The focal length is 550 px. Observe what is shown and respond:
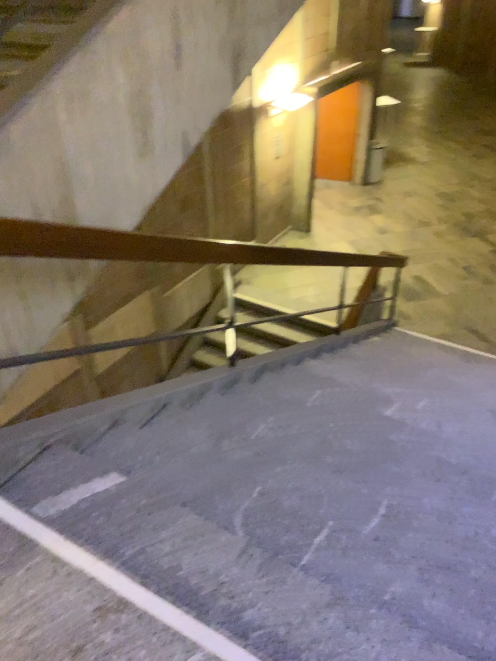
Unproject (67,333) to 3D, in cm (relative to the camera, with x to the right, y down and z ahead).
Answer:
(-74, 4, 228)

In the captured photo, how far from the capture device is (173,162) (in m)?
2.62

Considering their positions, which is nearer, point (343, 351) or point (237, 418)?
point (237, 418)

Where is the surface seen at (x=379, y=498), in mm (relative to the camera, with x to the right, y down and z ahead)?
(547, 720, 2275)

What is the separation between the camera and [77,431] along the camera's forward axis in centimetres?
219

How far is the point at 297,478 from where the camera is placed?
2.32 metres

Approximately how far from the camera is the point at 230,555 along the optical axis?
1.69 m

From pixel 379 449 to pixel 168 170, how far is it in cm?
173

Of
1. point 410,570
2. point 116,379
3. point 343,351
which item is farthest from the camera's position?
point 343,351

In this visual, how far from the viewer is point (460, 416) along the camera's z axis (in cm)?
363

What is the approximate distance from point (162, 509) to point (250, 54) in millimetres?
2325

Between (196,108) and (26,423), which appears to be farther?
(196,108)

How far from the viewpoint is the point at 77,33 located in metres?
2.02

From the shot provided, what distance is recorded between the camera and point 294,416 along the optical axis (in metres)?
3.04

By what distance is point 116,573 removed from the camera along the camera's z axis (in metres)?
1.49

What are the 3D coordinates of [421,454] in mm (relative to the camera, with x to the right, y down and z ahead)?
(899, 677, 2854)

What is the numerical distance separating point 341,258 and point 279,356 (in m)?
0.83

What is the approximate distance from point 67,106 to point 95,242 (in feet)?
1.62

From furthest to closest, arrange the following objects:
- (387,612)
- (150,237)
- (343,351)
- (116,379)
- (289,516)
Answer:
1. (343,351)
2. (116,379)
3. (150,237)
4. (289,516)
5. (387,612)

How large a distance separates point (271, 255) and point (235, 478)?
1.41 metres

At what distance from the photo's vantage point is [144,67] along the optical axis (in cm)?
227

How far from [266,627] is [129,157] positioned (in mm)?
1836

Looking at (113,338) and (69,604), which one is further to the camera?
(113,338)
